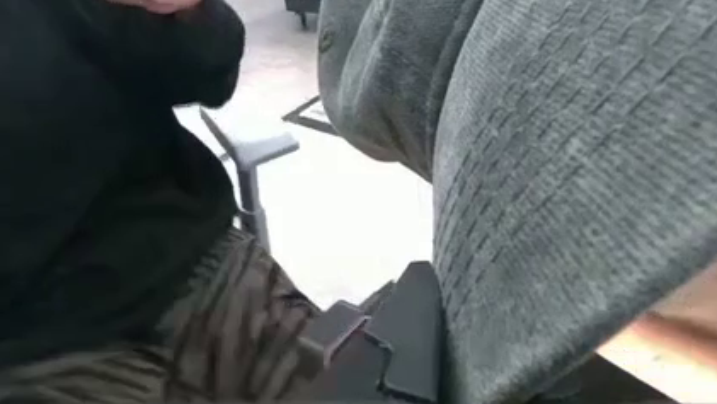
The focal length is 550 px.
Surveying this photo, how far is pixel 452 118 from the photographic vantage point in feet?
0.335

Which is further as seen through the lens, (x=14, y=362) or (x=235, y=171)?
(x=235, y=171)

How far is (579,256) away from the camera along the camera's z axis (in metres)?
0.068

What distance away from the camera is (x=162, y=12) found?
23.00 inches

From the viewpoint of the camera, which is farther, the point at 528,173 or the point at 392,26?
the point at 392,26

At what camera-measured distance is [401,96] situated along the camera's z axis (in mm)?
125

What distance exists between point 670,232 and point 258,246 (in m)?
0.729

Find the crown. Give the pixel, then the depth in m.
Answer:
[409,21], 0.120 m

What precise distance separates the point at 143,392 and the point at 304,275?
1.078m

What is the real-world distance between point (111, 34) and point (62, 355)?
1.175ft

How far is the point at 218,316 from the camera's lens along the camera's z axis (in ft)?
2.190

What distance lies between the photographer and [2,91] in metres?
0.559

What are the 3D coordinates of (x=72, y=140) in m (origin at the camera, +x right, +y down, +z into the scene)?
(-0.310, -0.066, 0.614)

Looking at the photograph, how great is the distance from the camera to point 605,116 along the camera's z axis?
72mm

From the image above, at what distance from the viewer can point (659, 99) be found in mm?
66

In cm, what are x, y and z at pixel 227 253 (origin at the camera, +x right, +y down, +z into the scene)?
(-16.9, 6.7, 72.3)

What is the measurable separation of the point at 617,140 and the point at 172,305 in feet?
2.207

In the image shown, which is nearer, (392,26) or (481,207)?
(481,207)
